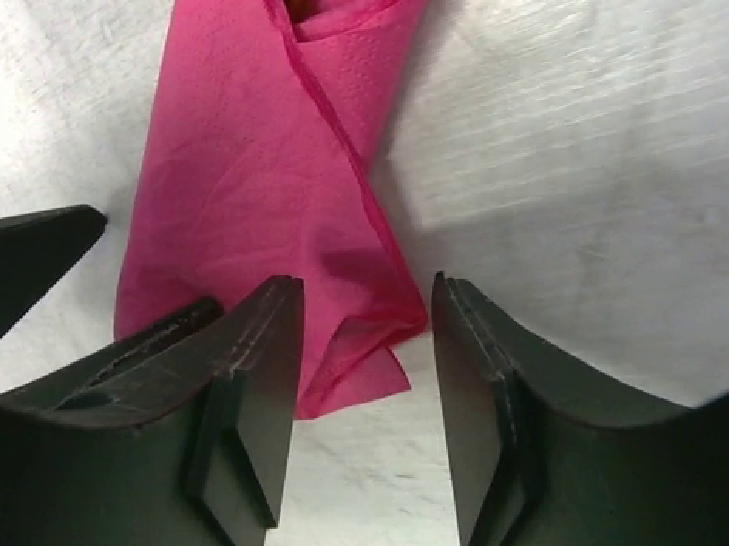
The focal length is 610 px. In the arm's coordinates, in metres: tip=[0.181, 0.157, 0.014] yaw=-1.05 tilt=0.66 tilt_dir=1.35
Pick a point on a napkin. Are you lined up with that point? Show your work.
Napkin: pixel (271, 107)
Where the gripper would land, going straight down: (368, 272)
Gap right in the image: about -0.026 m
Gap up in the image: about 0.039 m
Image right, in the arm's axes = (cos(yaw), sin(yaw)) = (cos(-1.05), sin(-1.05)) = (0.498, -0.867)
Image up, in the arm's axes = (-sin(yaw), cos(yaw)) = (0.867, 0.498)
Move = gap right * image right + gap up * image up = -0.026 * (0.498, -0.867) + 0.039 * (0.867, 0.498) = (0.021, 0.042) m
Goal = tip + move = (0.181, 0.157) + (0.021, 0.042) = (0.202, 0.199) m
Distance to move = sqrt(0.021^2 + 0.042^2) = 0.047 m
Lined up (within 0.02 m)? 0.047 >= 0.02, so no
